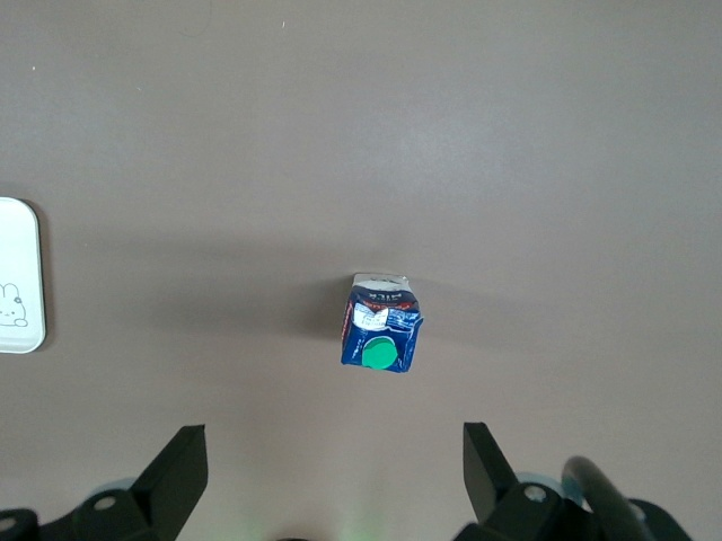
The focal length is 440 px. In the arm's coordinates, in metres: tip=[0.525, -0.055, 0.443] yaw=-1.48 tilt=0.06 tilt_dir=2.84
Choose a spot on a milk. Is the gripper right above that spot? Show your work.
Milk: at (382, 336)
Spot straight below the gripper: (360, 259)
Offset right in the image ≈ 0.025 m
Offset up in the image ≈ -0.045 m
Image right, in the arm's axes = (cos(yaw), sin(yaw)) = (cos(-1.48), sin(-1.48)) = (0.091, -0.996)
Image up, in the arm's axes = (-sin(yaw), cos(yaw)) = (0.996, 0.091)
Move = offset right · image right + offset up · image up = 0.025 · (0.091, -0.996) + (-0.045) · (0.996, 0.091) = (-0.043, -0.029) m
New position = tip + move = (0.525, -0.055) + (-0.043, -0.029) = (0.482, -0.084) m
Length of the move = √((-0.043)² + (-0.029)²) = 0.052 m
Lined up (within 0.02 m)? 0.052 ≥ 0.02, so no
